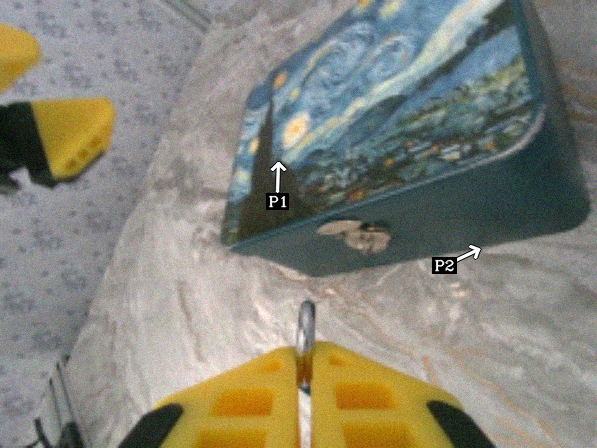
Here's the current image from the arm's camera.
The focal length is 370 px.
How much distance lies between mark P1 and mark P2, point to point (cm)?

11

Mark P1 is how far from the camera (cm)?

20

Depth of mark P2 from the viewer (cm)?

18

